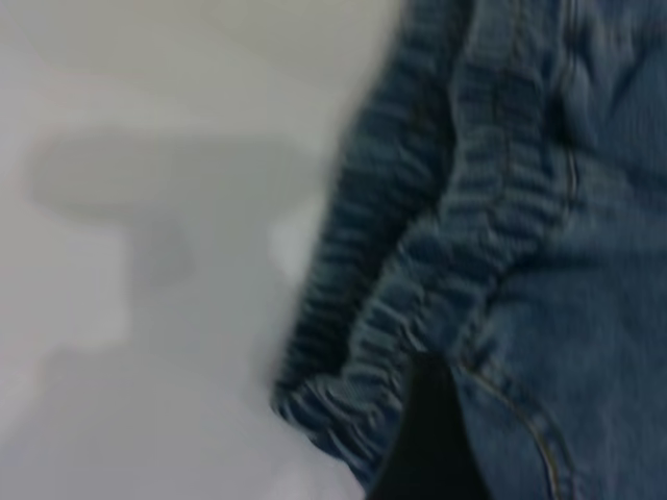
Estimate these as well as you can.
Measured from the camera, the spot at pixel [35, 114] is 21.0 centimeters away.
The estimated depth of the spot at pixel [45, 66] from the camera is 21.0 centimeters.
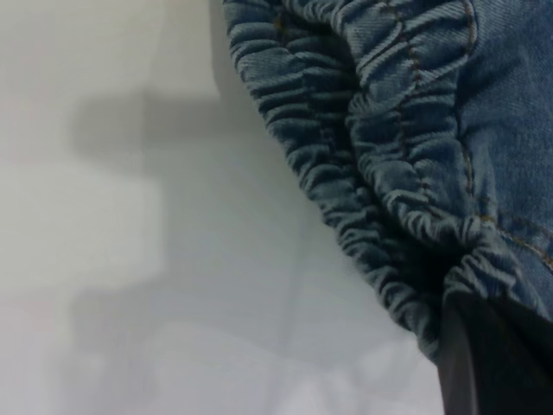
Measured from the camera, the spot at pixel [8, 175] is 20.6 centimeters away.
The estimated depth of the spot at pixel [489, 392] from the camera is 8.4 centimeters.
